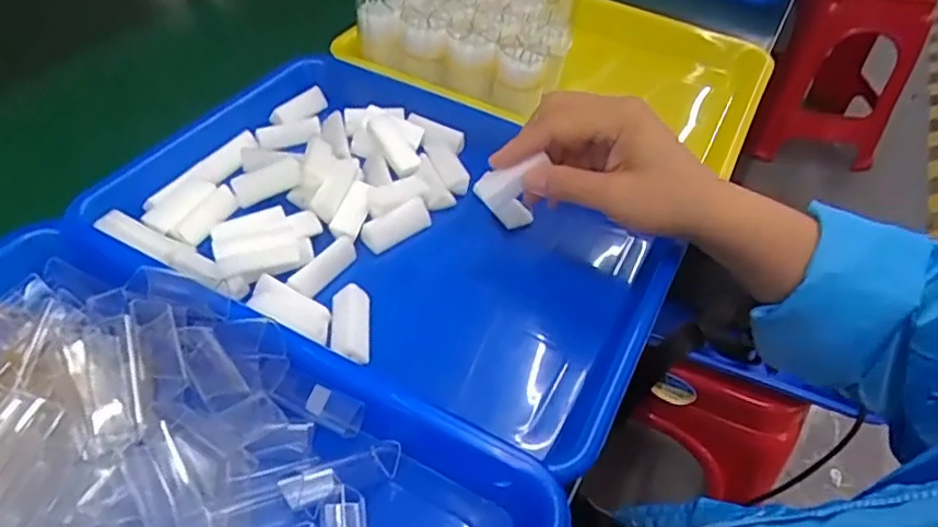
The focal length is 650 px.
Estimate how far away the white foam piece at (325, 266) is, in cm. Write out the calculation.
Opposite edges: (292, 288), (353, 240)
True size ~ 4.6 cm
Apparent size = sqrt((353 - 292)**2 + (288 - 240)**2) = 78 px
Depth = focal length * true size / apparent size = 650 * 4.6 / 78 = 38.3 cm
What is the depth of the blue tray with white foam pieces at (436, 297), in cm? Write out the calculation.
Opposite edges: (81, 195), (605, 441)
True size ~ 37.5 cm
Apparent size = sqrt((605 - 81)**2 + (441 - 195)**2) = 579 px
Depth = focal length * true size / apparent size = 650 * 37.5 / 579 = 42.1 cm
